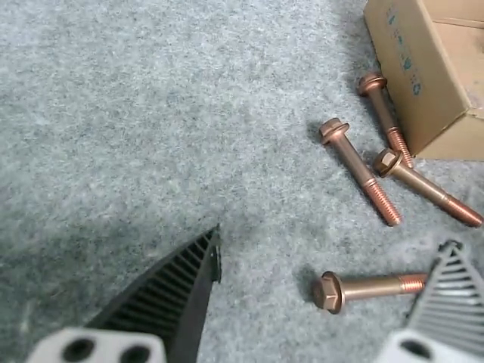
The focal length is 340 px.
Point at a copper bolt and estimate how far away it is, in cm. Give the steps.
Pixel: (331, 130)
Endpoints: (328, 121), (382, 216)
Size in pixels = √((382 − 328)² + (216 − 121)²) = 109 px
Physical size ≈ 6.4 cm
Depth = focal length × physical size ÷ size in pixels = 340 × 6.4 ÷ 109 = 20.0 cm
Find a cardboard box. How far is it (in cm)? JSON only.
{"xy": [427, 41], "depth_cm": 21.6}
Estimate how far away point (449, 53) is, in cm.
28.0
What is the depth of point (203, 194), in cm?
18.3
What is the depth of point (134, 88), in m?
0.209
